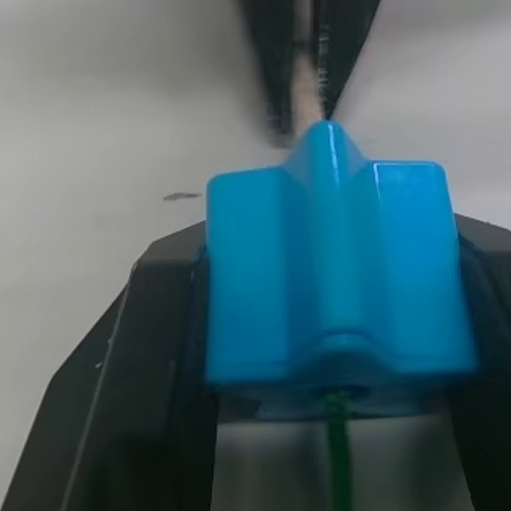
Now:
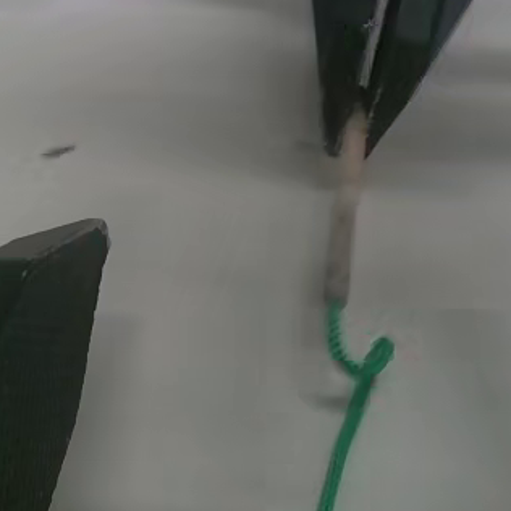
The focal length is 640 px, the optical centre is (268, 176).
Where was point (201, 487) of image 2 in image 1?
out of view
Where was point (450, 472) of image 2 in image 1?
out of view
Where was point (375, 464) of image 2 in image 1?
out of view
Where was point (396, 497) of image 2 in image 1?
out of view
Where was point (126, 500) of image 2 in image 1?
out of view
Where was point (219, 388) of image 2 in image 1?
out of view
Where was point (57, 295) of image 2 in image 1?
on the gripper
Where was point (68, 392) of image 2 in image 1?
on the gripper
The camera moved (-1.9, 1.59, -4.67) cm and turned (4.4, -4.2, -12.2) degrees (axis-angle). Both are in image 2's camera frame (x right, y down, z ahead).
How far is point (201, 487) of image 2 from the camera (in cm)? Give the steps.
In image 1: out of view, so can't triangulate
Depth: about 11.0 cm
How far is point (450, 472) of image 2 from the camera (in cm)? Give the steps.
In image 1: out of view, so can't triangulate
Depth: about 11.0 cm
